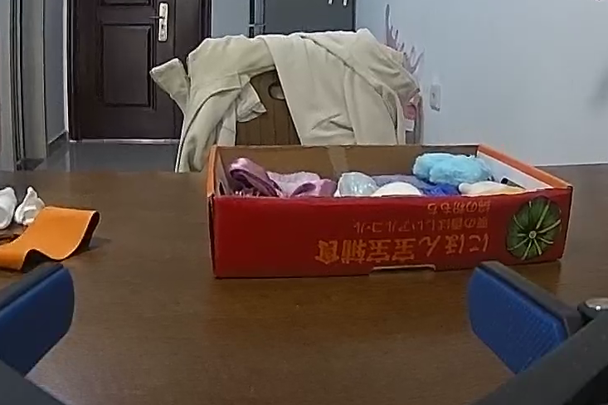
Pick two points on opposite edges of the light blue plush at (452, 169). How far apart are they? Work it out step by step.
Physical size: about 8.4 cm
Edges: (414, 166), (489, 172)
Size in pixels = sqrt((489 - 414)^2 + (172 - 166)^2) = 75 px
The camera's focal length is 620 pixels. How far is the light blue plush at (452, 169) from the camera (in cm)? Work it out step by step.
Distance = focal length * physical size / size in pixels = 620 * 8.4 / 75 = 69.4 cm
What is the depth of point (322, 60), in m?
1.416
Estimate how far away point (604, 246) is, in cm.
56.2
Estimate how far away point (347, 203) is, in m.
0.498
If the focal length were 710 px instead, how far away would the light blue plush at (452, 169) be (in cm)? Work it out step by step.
Distance = focal length * physical size / size in pixels = 710 * 8.4 / 75 = 79.5 cm
